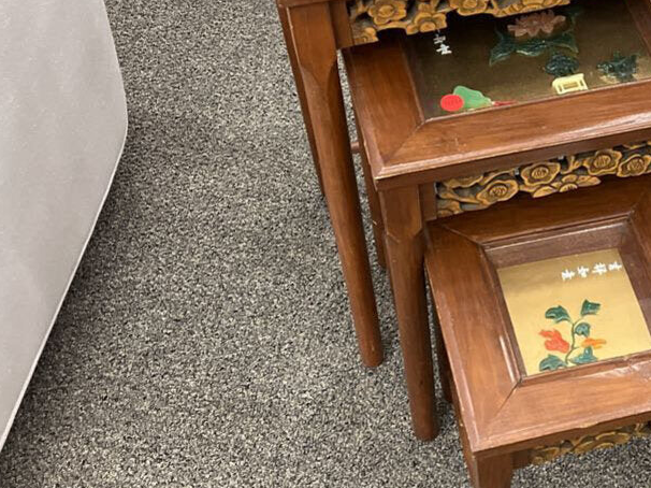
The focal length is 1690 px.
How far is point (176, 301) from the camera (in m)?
2.143
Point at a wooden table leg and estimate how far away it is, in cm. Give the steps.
Position in the image: (335, 166)
Opposite edges: (305, 6), (375, 363)
Apparent span = sqrt((375 - 305)**2 + (363 - 6)**2) = 364 px
True span ~ 38.3 cm
Distance from the camera = focal length * true span / apparent span = 1690 * 38.3 / 364 = 177.8 cm
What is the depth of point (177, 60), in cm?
247.0
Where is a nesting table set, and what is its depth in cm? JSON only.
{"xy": [522, 91], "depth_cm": 171.3}
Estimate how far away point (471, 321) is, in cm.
170.5
